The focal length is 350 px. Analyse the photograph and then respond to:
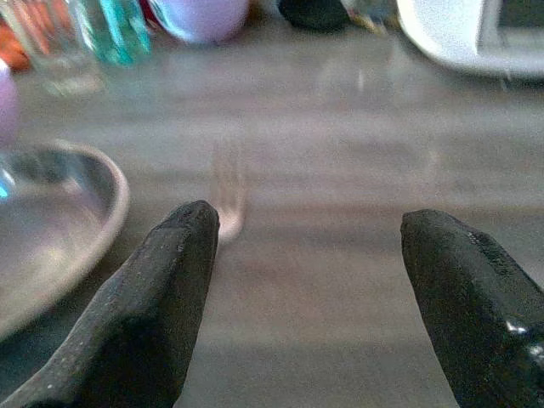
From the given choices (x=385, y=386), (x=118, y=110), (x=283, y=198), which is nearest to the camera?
(x=385, y=386)

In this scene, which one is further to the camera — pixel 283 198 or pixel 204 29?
pixel 204 29

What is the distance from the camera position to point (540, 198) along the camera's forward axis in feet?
0.578

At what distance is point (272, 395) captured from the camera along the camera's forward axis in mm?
112

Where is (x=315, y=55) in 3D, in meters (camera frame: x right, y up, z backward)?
(0.047, 0.150, -0.358)

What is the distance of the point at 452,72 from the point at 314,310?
265mm

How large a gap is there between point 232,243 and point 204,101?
0.167 meters

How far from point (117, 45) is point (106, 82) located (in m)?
0.084

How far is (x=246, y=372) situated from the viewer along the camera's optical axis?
118mm

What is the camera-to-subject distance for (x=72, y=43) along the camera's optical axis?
0.341 metres

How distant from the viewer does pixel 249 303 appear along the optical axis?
139mm

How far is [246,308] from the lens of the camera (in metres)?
0.137

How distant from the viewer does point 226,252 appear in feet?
0.524

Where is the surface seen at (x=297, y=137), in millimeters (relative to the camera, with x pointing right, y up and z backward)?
(18, 42, -234)

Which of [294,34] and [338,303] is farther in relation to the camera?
[294,34]

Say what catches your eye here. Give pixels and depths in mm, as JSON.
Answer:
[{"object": "fork", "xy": [226, 191], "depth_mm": 191}]

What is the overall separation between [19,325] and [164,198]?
8.4 cm

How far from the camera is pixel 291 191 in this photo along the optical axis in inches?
7.49
